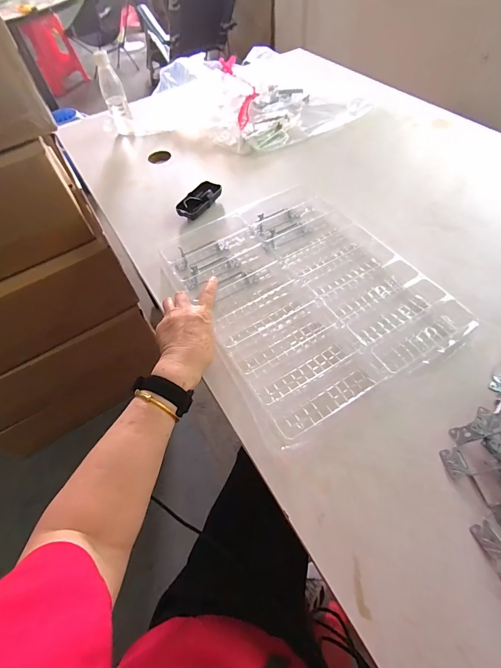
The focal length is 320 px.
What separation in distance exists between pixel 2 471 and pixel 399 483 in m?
1.245

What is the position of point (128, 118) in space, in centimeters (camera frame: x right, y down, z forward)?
(-31.9, -56.2, 83.2)

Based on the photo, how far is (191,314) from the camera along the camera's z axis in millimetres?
455

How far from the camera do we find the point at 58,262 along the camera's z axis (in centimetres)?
77.6

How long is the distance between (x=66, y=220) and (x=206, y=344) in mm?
541

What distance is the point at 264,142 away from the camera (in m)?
0.787

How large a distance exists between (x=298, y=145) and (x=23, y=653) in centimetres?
93.4

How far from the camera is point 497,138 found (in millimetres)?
763

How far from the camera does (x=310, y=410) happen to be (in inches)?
17.00

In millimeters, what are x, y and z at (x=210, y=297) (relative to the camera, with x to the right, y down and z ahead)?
(-60, -56, 480)

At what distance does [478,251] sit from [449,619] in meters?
0.524

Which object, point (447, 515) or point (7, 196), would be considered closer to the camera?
point (447, 515)

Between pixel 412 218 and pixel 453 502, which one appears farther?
pixel 412 218

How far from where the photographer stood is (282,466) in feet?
1.302

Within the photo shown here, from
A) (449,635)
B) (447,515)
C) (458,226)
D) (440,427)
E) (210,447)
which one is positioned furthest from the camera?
(210,447)

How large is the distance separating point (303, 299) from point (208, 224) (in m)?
0.259

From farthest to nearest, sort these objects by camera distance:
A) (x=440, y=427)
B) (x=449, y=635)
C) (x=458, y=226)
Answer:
(x=458, y=226)
(x=440, y=427)
(x=449, y=635)

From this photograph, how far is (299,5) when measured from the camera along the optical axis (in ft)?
6.011

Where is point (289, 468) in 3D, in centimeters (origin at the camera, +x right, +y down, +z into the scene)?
(4.8, 16.7, 39.6)

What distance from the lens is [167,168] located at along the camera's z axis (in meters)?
0.786

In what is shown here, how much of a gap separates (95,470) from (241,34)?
2.725 m

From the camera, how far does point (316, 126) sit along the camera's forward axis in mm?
820

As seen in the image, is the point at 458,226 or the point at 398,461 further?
the point at 458,226
